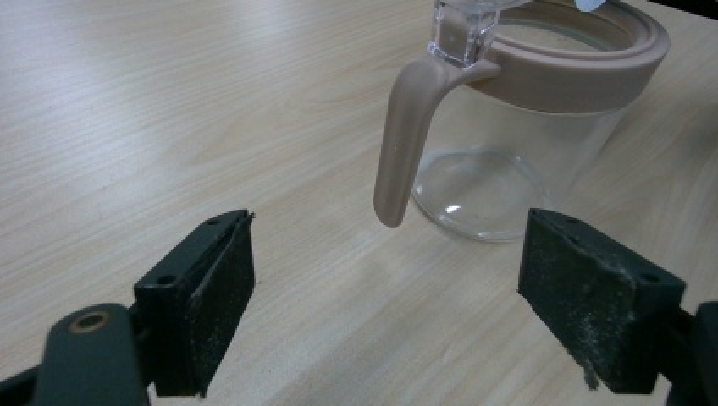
From the surface at [691, 266] to the surface at [53, 87] it is 40.2 centimeters.
The Euclidean distance from the surface at [293, 229] to the surface at [593, 122] measures 13.4 centimeters.
Comparing the surface at [293, 229] and the surface at [593, 122], the more distant object is the surface at [293, 229].
Comparing the surface at [710, 202] with the surface at [691, 266], the object at greater depth is the surface at [710, 202].
Checking the surface at [4, 283] against the surface at [33, 217], the one with less depth is the surface at [4, 283].
The estimated depth of the surface at [53, 87] from the camera is 25.7 centimeters.
The straight-line distance between the surface at [710, 202] and the surface at [33, 217] is 36.3 centimeters.
